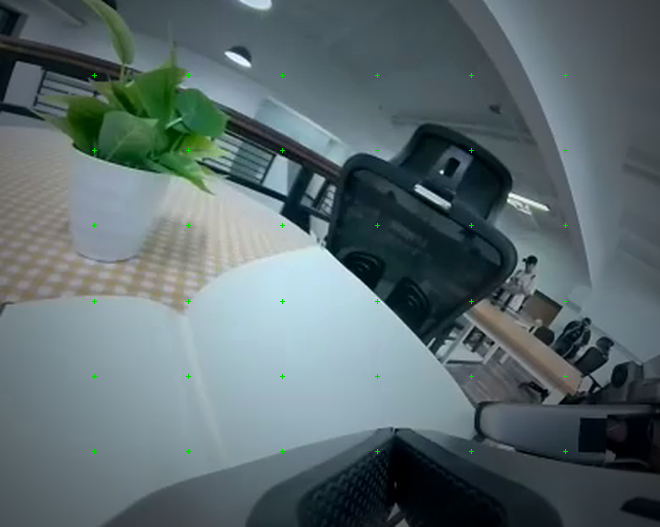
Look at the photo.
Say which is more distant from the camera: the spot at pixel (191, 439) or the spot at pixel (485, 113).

spot at pixel (485, 113)

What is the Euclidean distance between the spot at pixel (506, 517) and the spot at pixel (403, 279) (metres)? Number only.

0.679

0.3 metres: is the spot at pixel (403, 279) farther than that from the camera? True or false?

True.

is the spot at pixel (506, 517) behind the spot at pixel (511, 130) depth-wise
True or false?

False.

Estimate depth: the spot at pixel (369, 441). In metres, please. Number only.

0.083

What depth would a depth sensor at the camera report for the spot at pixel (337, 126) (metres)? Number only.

4.902

